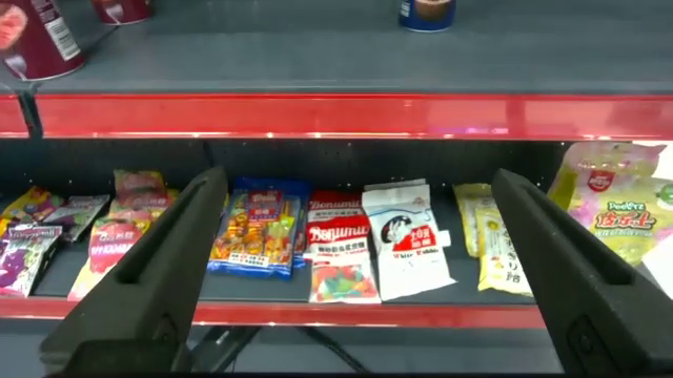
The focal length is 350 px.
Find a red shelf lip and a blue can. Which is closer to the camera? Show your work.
Red shelf lip: at (302, 116), depth ≈ 31.4 cm
Blue can: at (424, 20), depth ≈ 39.8 cm
Compare the depths: 31.4 < 39.8
Closer to the camera: red shelf lip
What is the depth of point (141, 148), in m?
0.750
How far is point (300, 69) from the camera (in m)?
0.338
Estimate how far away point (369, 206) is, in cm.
68.1
